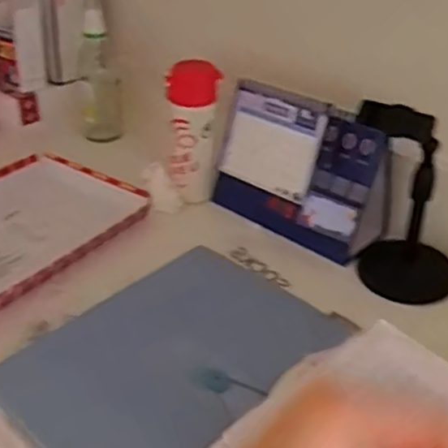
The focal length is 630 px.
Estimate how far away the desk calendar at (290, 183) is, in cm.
82.0
